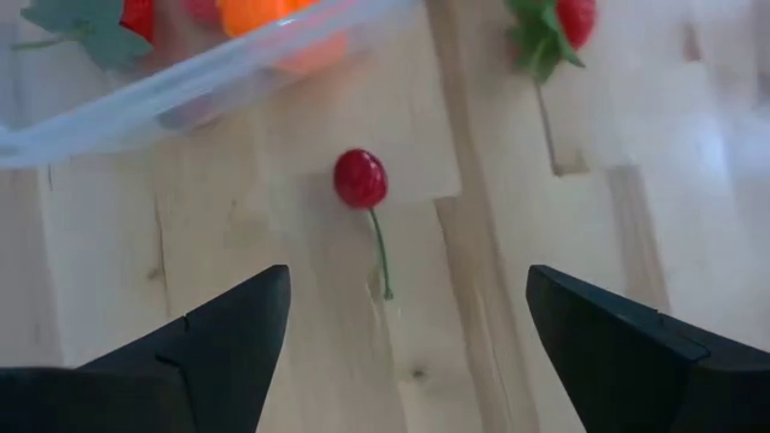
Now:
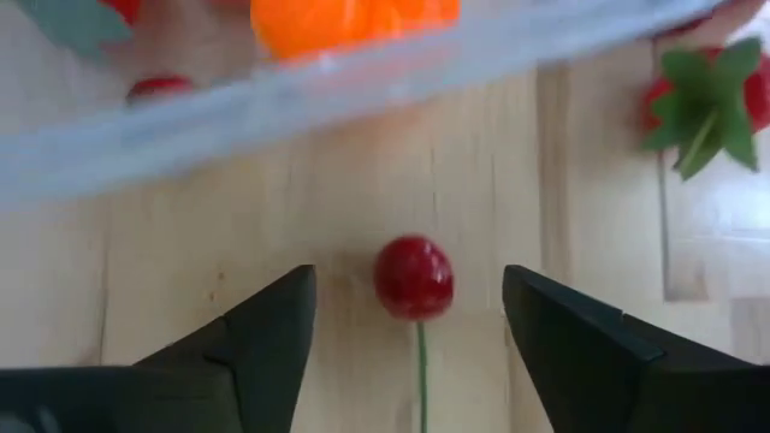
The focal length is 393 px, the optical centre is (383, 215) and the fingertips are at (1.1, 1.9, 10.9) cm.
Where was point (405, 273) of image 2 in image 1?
[353, 176]
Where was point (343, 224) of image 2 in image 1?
[311, 156]
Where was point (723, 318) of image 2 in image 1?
[602, 183]
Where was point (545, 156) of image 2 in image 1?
[448, 90]
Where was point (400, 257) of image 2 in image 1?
[348, 166]
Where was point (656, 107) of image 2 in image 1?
[514, 37]
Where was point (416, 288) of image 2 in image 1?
[362, 185]
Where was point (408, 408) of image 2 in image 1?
[375, 274]
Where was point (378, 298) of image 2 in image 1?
[339, 197]
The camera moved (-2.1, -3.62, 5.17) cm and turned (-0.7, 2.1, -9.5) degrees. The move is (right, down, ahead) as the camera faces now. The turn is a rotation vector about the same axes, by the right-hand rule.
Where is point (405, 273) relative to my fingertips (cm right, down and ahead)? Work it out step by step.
Same point in image 1: (353, 176)
Lens distortion: small
Corrected for the turn = (353, 176) rotated by (0.7, -2.1, 9.5) degrees = (346, 165)
Shift in y = 165 − 273 = -108 px
Pixels from centre = 165 − 215 = -50 px
Depth = (focal length × move down − pixels from centre × move ahead) ÷ shift = (393 × (-3.62) − (-50) × 5.17) ÷ (-108) = (-1422.66 − (-258.5)) ÷ (-108) = -1164.16 ÷ (-108) = 10.8 cm
Right of the camera = (x − centre x) × depth ÷ focal length = (405 − 383) × 10.8 ÷ 393 = 0.6 cm
Down from the camera = (y − centre y) × depth ÷ focal length = (273 − 215) × 10.8 ÷ 393 = 1.6 cm
Offset = (right, down, depth) − fingertips = (0.6, 1.6, 10.8) − (1.1, 1.9, 10.9) = (-0.5, -0.3, -0.1) cm
Would the fingertips close on that exact spot? yes
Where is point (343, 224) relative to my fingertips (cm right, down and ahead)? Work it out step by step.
Same point in image 1: (311, 156)
Lens distortion: small
Corrected for the turn = (311, 156) rotated by (0.7, -2.1, 9.5) degrees = (307, 138)
Shift in y = 138 − 224 = -86 px
Pixels from centre = 138 − 215 = -77 px
Depth = (focal length × move down − pixels from centre × move ahead) ÷ shift = (393 × (-3.62) − (-77) × 5.17) ÷ (-86) = (-1422.66 − (-398.09)) ÷ (-86) = -1024.57 ÷ (-86) = 11.9 cm
Right of the camera = (x − centre x) × depth ÷ focal length = (343 − 383) × 11.9 ÷ 393 = -1.2 cm
Down from the camera = (y − centre y) × depth ÷ focal length = (224 − 215) × 11.9 ÷ 393 = 0.3 cm
Offset = (right, down, depth) − fingertips = (-1.2, 0.3, 11.9) − (1.1, 1.9, 10.9) = (-2.3, -1.6, 1.0) cm
Would the fingertips close on that exact spot? maybe
